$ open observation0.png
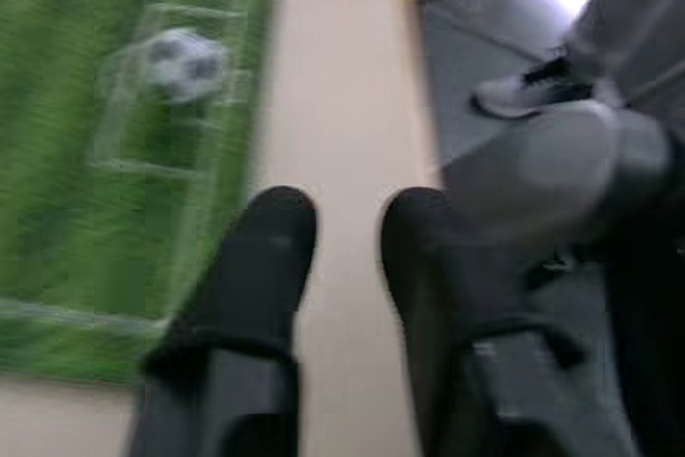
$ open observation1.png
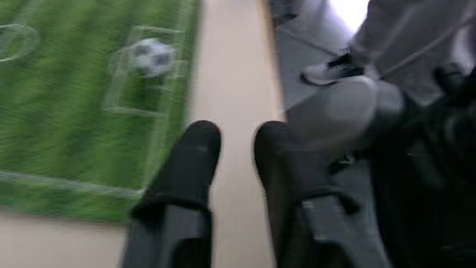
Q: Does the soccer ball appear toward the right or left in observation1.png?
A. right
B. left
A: B. left
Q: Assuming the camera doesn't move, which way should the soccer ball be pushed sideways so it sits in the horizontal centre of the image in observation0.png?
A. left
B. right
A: B. right
